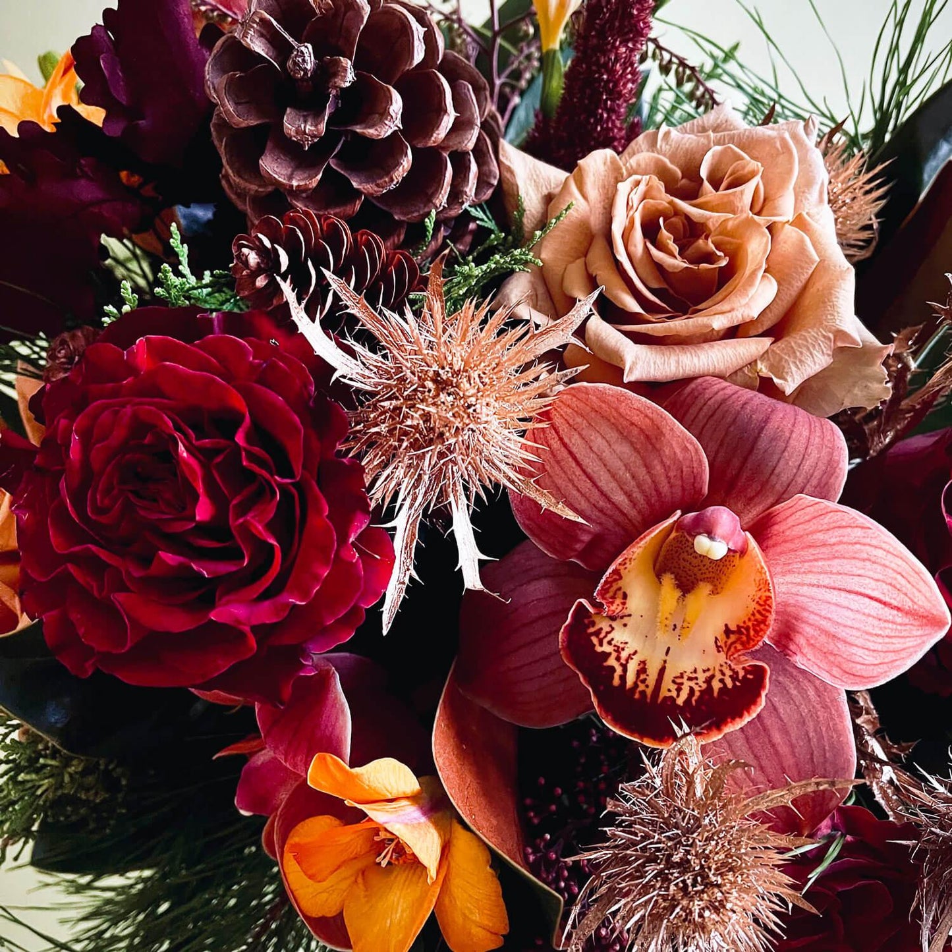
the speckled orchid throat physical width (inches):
1.5
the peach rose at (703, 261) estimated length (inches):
3.6
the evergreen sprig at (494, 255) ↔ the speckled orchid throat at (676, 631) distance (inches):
3.5
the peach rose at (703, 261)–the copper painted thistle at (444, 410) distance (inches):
3.4
